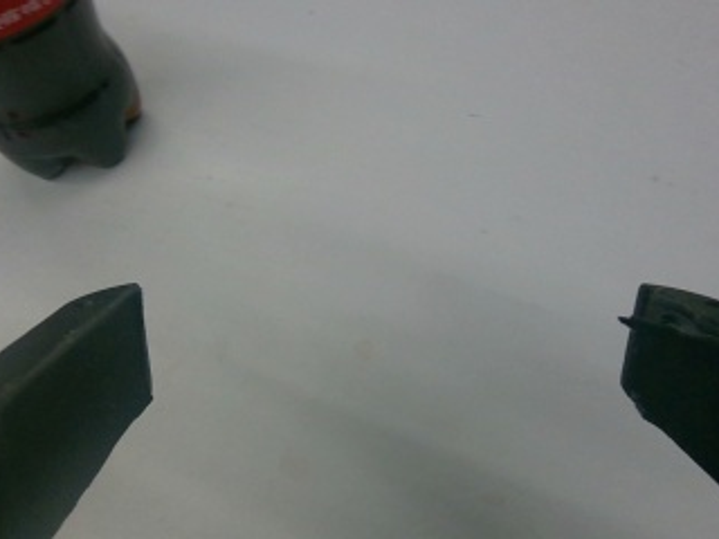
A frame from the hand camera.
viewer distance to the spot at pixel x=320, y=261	17.7cm.
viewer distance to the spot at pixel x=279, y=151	20.3cm.
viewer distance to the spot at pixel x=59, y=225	18.6cm.
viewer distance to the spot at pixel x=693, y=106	21.3cm.
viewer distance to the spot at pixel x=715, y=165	19.7cm.
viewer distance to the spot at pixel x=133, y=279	17.4cm.
